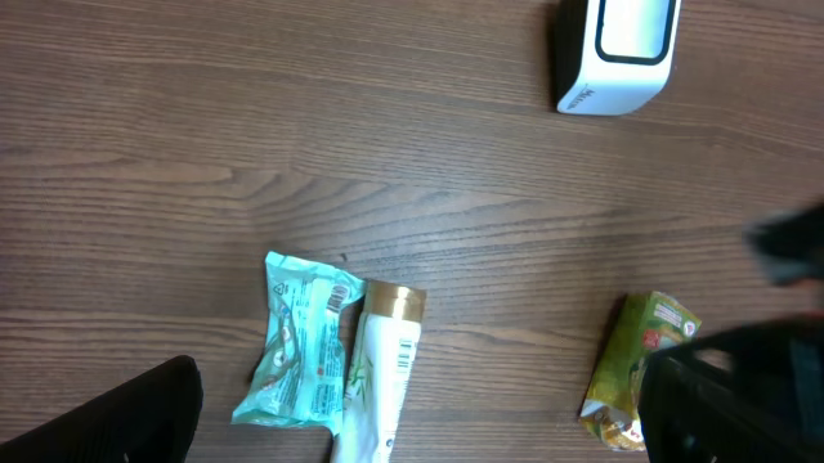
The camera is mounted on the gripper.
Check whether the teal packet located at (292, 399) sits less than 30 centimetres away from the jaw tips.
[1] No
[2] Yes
[2] Yes
